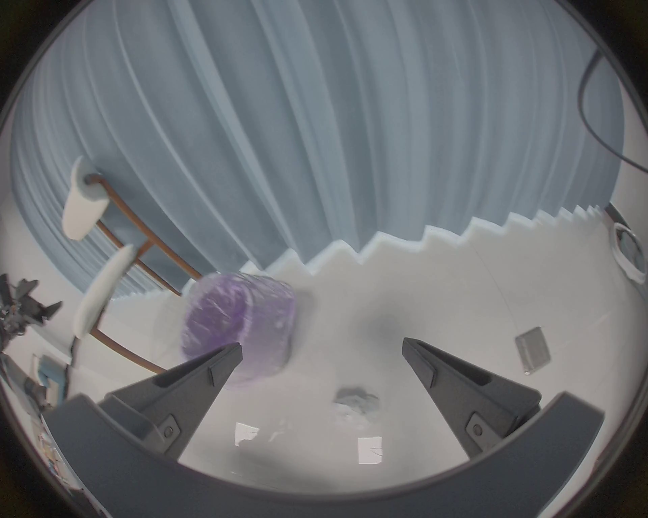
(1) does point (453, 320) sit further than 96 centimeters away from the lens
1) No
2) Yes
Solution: 1
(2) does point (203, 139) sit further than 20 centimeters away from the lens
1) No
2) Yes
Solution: 2
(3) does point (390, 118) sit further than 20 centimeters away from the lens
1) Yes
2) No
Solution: 1
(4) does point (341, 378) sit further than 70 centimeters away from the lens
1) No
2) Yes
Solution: 1
